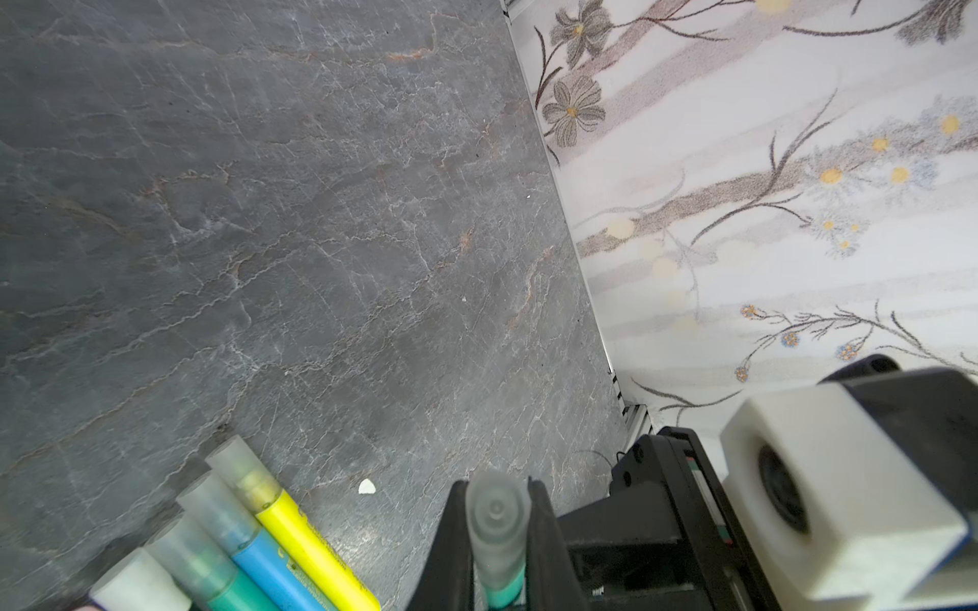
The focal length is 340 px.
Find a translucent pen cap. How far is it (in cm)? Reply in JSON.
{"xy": [236, 463], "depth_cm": 16.5}
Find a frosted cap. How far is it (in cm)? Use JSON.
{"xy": [181, 546], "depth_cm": 14.7}
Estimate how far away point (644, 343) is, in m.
0.624
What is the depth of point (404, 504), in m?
0.239
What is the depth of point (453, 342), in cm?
30.3
